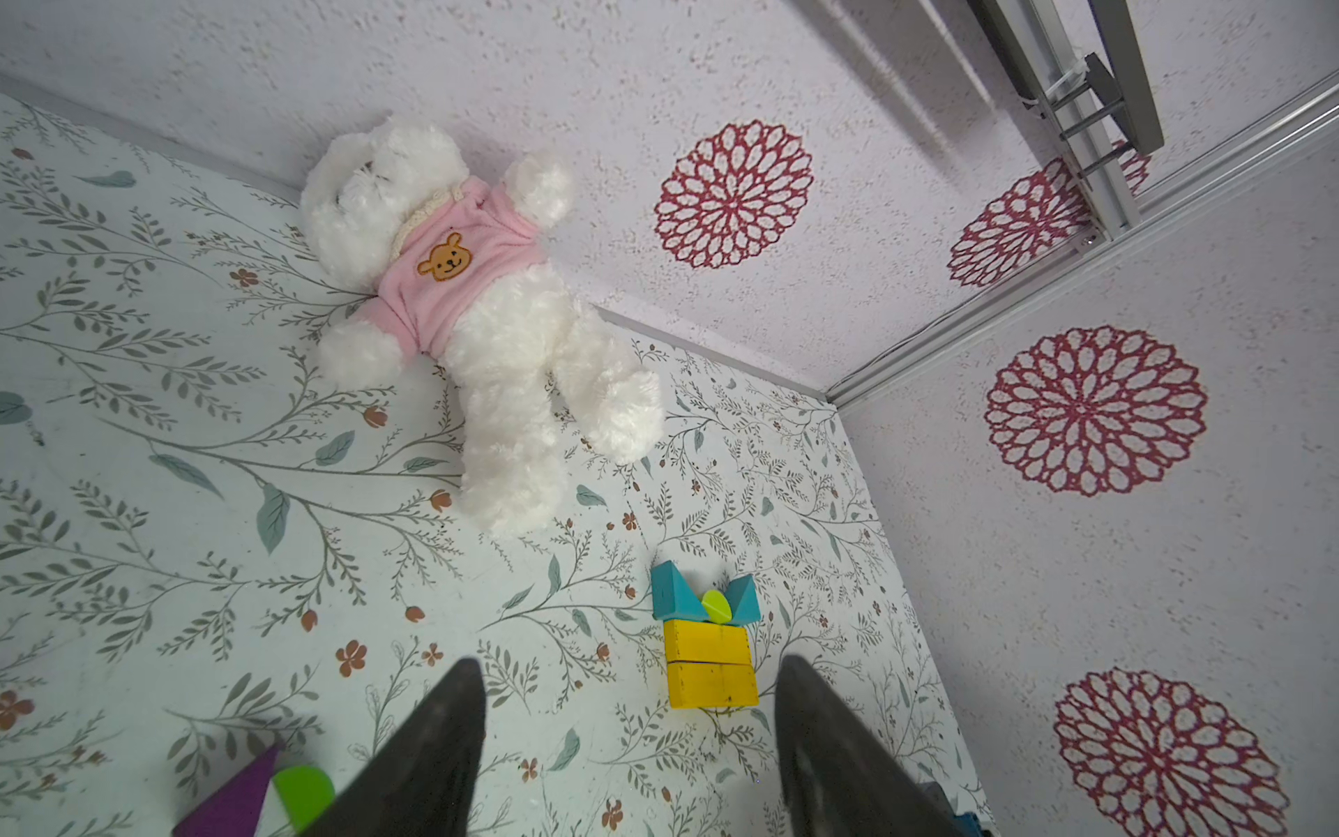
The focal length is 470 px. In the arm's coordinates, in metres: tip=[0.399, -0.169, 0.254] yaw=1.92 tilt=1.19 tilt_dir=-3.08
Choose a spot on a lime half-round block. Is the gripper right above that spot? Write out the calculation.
Lime half-round block: at (713, 600)
Going straight down, the gripper lands at: (376, 743)
Offset right in the picture ≈ 0.243 m
Offset up in the picture ≈ 0.107 m
Picture right, in the arm's axes = (cos(yaw), sin(yaw)) = (cos(1.92), sin(1.92)) = (-0.342, 0.940)
Picture up, in the arm's axes = (-sin(yaw), cos(yaw)) = (-0.940, -0.342)
Move = offset right × picture right + offset up × picture up = 0.243 × (-0.342, 0.940) + 0.107 × (-0.940, -0.342) = (-0.184, 0.192) m
Goal = tip + move = (0.399, -0.169) + (-0.184, 0.192) = (0.215, 0.023) m
Distance to move = √((-0.184)² + 0.192²) = 0.266 m
Lined up (within 0.02 m)? 0.266 ≥ 0.02, so no
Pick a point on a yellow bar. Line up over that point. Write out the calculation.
Yellow bar: at (694, 640)
Going straight down, the gripper lands at: (376, 743)
Offset right in the picture ≈ 0.225 m
Offset up in the picture ≈ 0.074 m
Picture right, in the arm's axes = (cos(yaw), sin(yaw)) = (cos(1.92), sin(1.92)) = (-0.342, 0.940)
Picture up, in the arm's axes = (-sin(yaw), cos(yaw)) = (-0.940, -0.342)
Move = offset right × picture right + offset up × picture up = 0.225 × (-0.342, 0.940) + 0.074 × (-0.940, -0.342) = (-0.147, 0.186) m
Goal = tip + move = (0.399, -0.169) + (-0.147, 0.186) = (0.252, 0.017) m
Distance to move = √((-0.147)² + 0.186²) = 0.237 m
Lined up before moving (within 0.02 m)? 0.237 ≥ 0.02, so no
